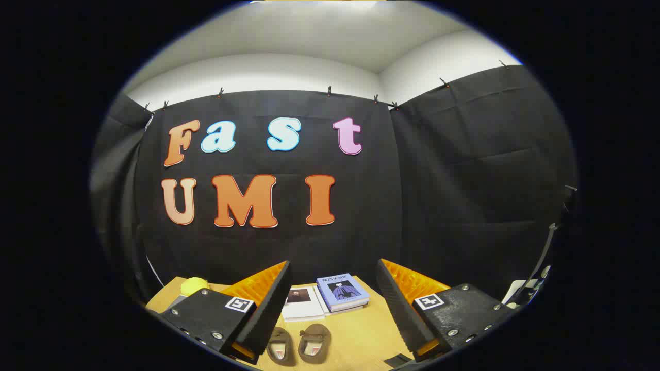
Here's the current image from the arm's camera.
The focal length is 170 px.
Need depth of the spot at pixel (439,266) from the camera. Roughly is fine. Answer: 0.80 m
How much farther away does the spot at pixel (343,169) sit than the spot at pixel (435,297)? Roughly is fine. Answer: 0.95 m
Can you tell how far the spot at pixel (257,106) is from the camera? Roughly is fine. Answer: 0.90 m
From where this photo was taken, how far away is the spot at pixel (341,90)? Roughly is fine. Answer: 1.40 m
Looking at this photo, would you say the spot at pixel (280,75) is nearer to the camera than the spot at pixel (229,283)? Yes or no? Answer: no
